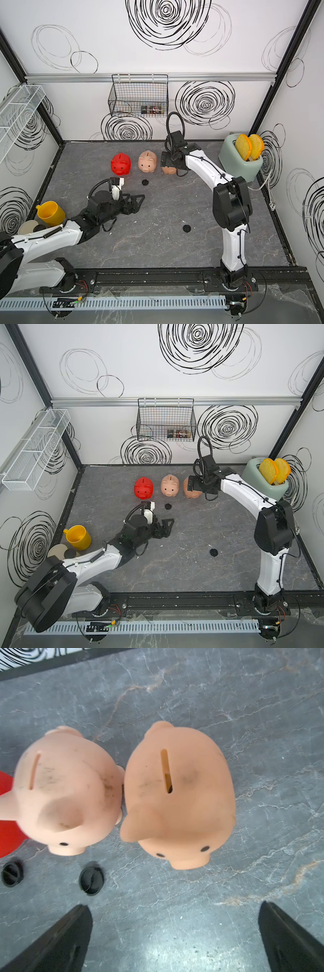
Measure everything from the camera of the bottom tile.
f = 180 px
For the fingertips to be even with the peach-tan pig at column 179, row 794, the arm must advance 0.057 meters.
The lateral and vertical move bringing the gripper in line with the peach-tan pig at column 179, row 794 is 0.002 meters left and 0.040 meters up.
